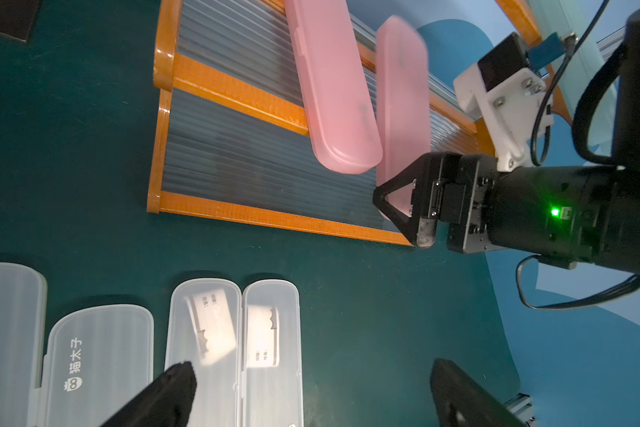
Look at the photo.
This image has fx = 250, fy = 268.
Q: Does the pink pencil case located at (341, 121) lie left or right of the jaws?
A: right
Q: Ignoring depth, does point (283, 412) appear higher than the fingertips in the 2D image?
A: no
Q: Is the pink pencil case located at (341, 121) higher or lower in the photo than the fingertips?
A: higher
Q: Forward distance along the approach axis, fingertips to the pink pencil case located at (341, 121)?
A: 161 mm
